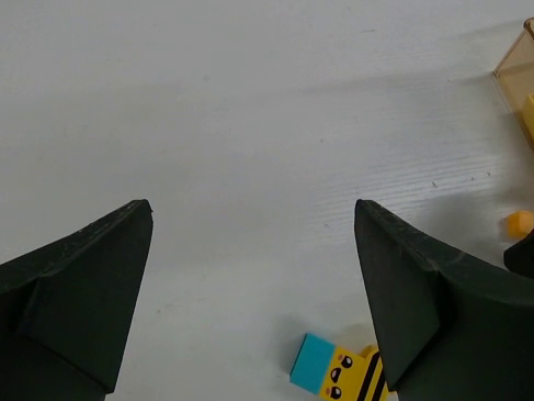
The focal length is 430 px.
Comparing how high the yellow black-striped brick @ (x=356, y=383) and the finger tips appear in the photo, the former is lower.
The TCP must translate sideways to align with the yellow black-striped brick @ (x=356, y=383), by 6 centimeters right.
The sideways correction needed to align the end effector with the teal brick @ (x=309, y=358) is 3 centimeters right.
